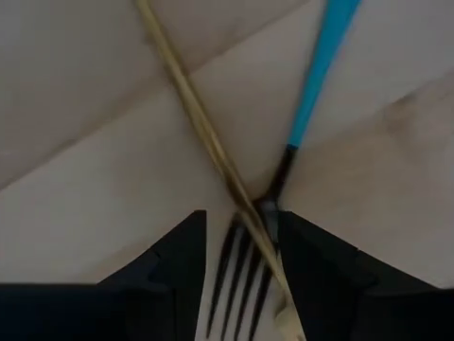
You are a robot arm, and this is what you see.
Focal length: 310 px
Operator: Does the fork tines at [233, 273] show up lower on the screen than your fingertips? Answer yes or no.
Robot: Yes.
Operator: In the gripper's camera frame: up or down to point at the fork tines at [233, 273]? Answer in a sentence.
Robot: In image space, the end effector points at the fork tines at [233, 273] after moving down.
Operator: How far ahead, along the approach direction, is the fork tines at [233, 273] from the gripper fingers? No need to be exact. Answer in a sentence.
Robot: Depth-wise, along the approach, the fork tines at [233, 273] lies in front of the fingers by 12 millimeters.
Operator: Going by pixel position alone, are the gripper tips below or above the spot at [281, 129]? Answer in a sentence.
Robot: In the image, the gripper tips are below the spot at [281, 129].
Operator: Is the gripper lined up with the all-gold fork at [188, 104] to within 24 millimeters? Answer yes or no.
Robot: no
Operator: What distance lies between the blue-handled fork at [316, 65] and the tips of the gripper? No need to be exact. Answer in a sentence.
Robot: Measured at the fingertips, my distance to the blue-handled fork at [316, 65] is 62 millimeters.
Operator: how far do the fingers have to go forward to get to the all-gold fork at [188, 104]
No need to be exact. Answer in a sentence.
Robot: In the gripper's forward direction, the gap from the tips to the all-gold fork at [188, 104] measures 18 millimeters.
